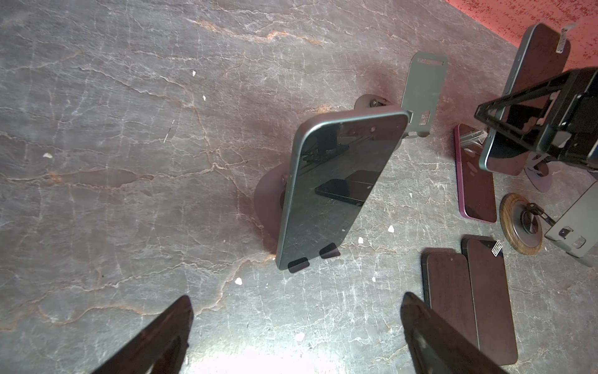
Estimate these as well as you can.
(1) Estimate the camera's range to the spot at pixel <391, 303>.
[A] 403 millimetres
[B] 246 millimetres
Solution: [B] 246 millimetres
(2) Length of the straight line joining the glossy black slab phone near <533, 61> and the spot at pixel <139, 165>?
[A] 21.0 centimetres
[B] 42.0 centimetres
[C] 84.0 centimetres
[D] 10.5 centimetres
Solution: [B] 42.0 centimetres
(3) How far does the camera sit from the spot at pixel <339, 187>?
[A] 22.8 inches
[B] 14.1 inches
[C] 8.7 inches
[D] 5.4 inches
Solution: [D] 5.4 inches
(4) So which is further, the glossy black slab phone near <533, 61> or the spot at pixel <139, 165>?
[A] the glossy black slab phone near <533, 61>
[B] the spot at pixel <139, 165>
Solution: [A] the glossy black slab phone near <533, 61>
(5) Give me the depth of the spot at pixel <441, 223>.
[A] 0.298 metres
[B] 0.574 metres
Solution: [A] 0.298 metres
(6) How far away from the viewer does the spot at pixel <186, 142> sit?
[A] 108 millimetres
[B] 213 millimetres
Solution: [B] 213 millimetres
